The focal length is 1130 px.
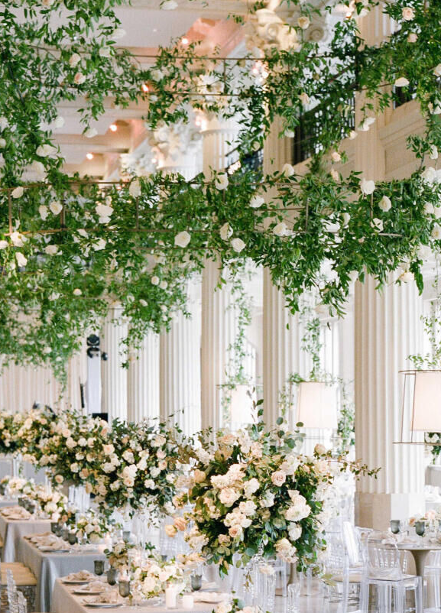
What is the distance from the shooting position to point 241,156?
22.5ft

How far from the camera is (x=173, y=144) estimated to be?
1757 cm

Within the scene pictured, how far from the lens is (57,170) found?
6.10 m

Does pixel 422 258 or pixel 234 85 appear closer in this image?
pixel 422 258

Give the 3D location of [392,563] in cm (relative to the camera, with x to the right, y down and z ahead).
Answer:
(139, 208, 910)

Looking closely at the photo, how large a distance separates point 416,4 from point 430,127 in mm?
659

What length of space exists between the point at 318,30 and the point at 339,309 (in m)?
6.58

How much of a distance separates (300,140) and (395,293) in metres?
3.46

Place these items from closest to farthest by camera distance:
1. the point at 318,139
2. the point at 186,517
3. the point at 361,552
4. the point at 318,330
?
the point at 186,517, the point at 318,139, the point at 361,552, the point at 318,330

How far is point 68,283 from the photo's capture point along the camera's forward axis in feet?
26.6

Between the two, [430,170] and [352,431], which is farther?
[352,431]

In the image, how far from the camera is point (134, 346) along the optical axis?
41.7 feet

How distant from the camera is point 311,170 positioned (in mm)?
6329

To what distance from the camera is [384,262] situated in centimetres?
624

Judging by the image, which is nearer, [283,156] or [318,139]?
[318,139]

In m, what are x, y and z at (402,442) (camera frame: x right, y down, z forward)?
(1.57, 1.17, 9.77)

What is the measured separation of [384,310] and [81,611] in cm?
448

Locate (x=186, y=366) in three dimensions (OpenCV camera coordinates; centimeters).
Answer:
(-55, 96, 1814)

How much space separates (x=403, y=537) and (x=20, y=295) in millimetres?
3858

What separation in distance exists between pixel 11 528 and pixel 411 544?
15.1 ft

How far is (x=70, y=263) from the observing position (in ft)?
21.6

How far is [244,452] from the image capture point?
17.5 feet

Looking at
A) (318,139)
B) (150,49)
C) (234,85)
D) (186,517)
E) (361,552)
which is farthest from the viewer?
(150,49)
